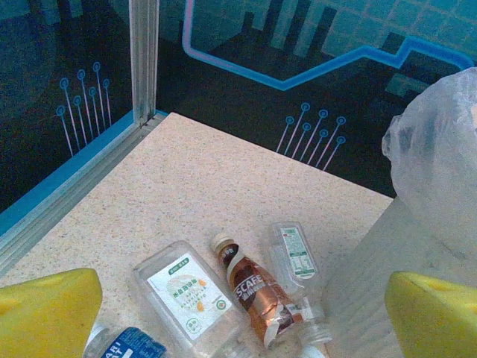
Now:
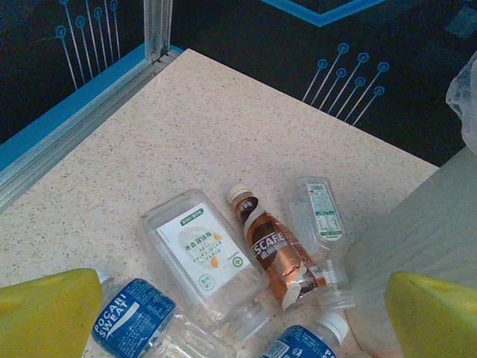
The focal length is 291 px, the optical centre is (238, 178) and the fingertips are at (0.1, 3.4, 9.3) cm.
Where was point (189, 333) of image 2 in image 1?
out of view
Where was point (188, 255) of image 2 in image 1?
[176, 302]
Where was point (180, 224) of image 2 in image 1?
[168, 273]
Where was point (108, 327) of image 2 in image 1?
out of view
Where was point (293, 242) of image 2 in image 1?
[270, 282]
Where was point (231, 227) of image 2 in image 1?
[214, 273]
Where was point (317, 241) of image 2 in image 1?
[292, 280]
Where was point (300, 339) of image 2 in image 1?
out of view
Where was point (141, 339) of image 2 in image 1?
out of view
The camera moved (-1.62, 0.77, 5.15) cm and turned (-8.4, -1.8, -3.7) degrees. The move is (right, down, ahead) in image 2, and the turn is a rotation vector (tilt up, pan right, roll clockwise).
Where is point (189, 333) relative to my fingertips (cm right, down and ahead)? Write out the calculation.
Same point in image 1: out of view, so can't triangulate
Depth ≈ 25.2 cm
Right of the camera = (x - centre x) · depth / focal length = (189 - 238) · 25.2 / 291 = -4.2 cm
Down from the camera = (y - centre y) · depth / focal length = (333 - 178) · 25.2 / 291 = 13.4 cm
Offset = (right, down, depth) - fingertips = (-4.2, 13.4, 25.2) - (0.1, 3.4, 9.3) = (-4.3, 10.0, 15.9) cm
Between the fingers? no
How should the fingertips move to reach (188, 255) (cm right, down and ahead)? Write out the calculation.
Same point in image 1: (176, 302)
Lens distortion: small
Corrected for the turn = (176, 302) rotated by (8.4, 1.8, 3.7) degrees = (182, 250)
Parallax in x = 182 - 188 = -6 px, too small to triangulate
Depth ≈ 29.4 cm
Right of the camera = (x - centre x) · depth / focal length = (188 - 238) · 29.4 / 291 = -5.1 cm
Down from the camera = (y - centre y) · depth / focal length = (255 - 178) · 29.4 / 291 = 7.8 cm
Offset = (right, down, depth) - fingertips = (-5.1, 7.8, 29.4) - (0.1, 3.4, 9.3) = (-5.2, 4.4, 20.1) cm
Between the fingers? no
